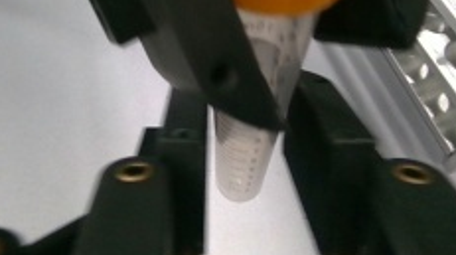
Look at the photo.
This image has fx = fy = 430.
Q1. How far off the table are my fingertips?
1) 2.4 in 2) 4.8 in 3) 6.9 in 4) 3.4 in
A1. 2)

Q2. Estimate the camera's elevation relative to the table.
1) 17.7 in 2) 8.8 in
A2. 2)

